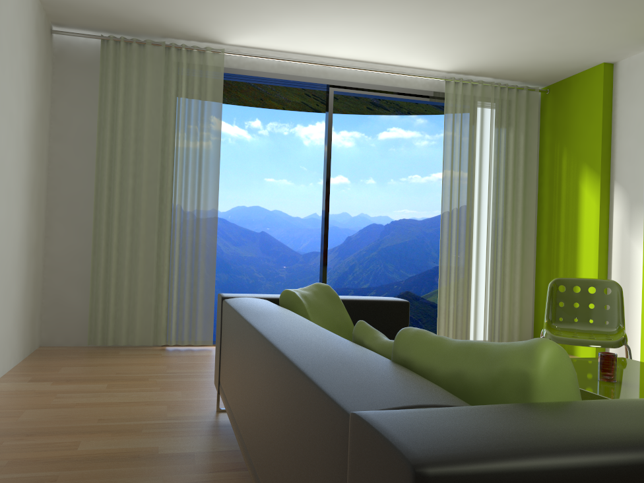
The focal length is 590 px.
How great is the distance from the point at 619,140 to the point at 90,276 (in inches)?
185

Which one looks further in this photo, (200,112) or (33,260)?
(200,112)

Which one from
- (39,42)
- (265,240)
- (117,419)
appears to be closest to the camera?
(117,419)

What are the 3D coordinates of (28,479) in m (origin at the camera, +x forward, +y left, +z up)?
(2.11, 1.06, -0.86)

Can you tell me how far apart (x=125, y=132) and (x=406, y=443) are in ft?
15.3

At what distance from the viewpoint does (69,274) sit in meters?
4.87

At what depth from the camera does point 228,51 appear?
5.09m

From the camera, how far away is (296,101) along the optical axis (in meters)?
11.7

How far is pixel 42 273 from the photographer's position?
479cm

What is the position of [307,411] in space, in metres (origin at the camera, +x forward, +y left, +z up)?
(1.15, 0.03, -0.34)

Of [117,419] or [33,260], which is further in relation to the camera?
[33,260]

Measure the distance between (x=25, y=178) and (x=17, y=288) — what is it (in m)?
0.77

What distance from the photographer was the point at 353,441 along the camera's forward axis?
2.84ft

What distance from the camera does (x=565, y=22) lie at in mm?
4364

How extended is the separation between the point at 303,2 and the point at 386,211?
7788 mm

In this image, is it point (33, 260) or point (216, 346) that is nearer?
point (216, 346)

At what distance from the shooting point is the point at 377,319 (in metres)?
3.10

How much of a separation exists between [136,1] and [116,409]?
290 centimetres

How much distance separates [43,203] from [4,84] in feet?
4.72

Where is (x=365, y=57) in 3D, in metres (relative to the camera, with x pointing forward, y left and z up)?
(5.29, -0.40, 1.66)

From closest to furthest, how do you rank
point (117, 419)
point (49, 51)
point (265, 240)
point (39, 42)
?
1. point (117, 419)
2. point (39, 42)
3. point (49, 51)
4. point (265, 240)

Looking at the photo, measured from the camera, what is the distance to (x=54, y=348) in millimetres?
4733

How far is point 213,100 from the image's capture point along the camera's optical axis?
5.07 m
